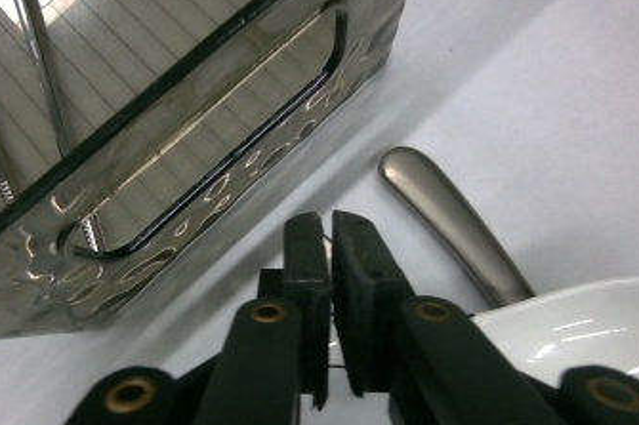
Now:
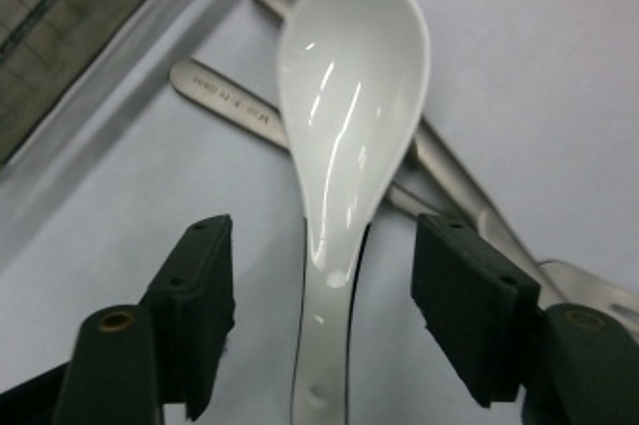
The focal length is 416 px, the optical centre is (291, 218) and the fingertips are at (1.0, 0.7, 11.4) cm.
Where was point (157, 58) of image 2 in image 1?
[279, 219]
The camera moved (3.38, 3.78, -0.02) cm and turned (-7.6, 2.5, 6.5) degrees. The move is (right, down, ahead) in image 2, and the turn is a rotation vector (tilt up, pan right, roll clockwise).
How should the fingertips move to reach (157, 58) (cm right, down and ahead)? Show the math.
Same point in image 1: (279, 219)
Lens distortion: small
With the camera's turn undone = (279, 219) rotated by (7.6, -2.5, -6.5) degrees = (258, 166)
Shift in y = 166 - 58 = 108 px
Pixels from centre = 166 - 218 = -52 px
Depth = (focal length × move down - pixels from centre × move ahead) / shift = (416 × 3.78 - (-52) × (-0.02)) / 108 = (1572.48 - 1.04) / 108 = 1571.44 / 108 = 14.6 cm
Right of the camera = (x - centre x) × depth / focal length = (157 - 291) × 14.6 / 416 = -4.7 cm
Down from the camera = (y - centre y) × depth / focal length = (58 - 218) × 14.6 / 416 = -5.6 cm
Offset = (right, down, depth) - fingertips = (-4.7, -5.6, 14.6) - (1.0, 0.7, 11.4) = (-5.7, -6.3, 3.2) cm
Is that point where the fingertips would close? no
